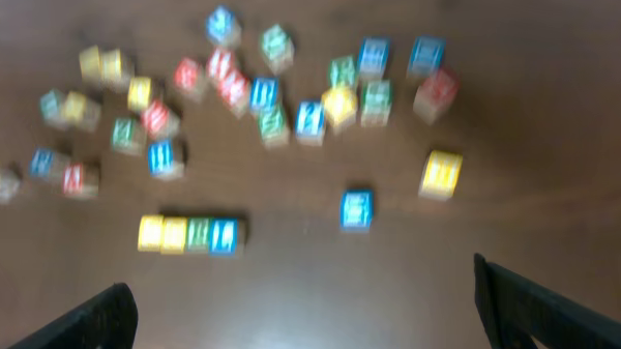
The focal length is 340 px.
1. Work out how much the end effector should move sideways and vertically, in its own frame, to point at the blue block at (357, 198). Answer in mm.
64 right, 90 down
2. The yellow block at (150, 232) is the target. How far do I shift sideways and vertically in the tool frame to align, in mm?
167 left, 144 down
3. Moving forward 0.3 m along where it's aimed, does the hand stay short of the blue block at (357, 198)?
No
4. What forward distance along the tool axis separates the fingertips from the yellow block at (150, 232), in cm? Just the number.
25.3
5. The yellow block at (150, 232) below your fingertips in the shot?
No
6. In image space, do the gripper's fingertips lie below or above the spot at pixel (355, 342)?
Above
